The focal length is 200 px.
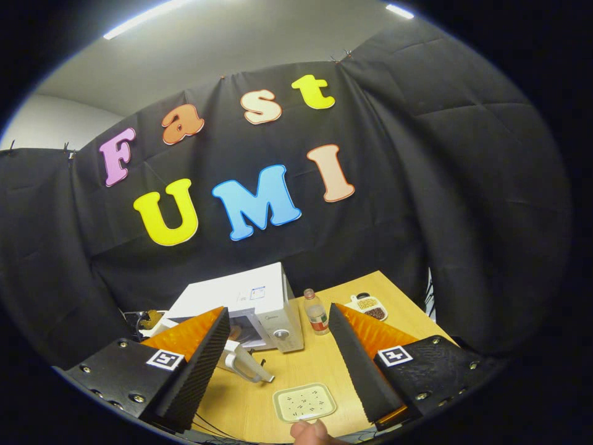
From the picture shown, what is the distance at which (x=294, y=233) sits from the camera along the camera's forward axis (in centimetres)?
89.4

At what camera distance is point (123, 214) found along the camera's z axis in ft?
2.324

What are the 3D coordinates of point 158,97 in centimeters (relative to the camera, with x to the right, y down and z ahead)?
(-73.5, -80.9, 67.9)

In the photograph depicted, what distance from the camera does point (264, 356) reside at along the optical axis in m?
0.511

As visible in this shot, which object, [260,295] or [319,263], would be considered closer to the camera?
[260,295]

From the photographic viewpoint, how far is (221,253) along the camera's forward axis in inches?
33.68

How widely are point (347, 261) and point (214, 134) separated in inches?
36.88

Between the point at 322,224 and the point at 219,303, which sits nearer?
the point at 219,303

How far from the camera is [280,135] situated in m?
0.823

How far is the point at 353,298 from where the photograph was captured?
0.697 meters

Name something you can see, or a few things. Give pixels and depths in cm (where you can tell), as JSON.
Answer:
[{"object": "pale square tray", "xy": [305, 402]}, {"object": "small bottle", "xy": [316, 312], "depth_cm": 54.2}]

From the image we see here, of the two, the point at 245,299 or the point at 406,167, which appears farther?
the point at 406,167

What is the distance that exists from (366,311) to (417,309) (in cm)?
18.6

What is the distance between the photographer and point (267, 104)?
0.797m

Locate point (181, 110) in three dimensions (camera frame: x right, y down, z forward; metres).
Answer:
(-0.558, -0.650, 0.721)

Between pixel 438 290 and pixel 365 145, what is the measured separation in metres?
0.904

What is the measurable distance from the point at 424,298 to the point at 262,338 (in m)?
0.939

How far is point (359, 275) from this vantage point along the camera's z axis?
37.52 inches
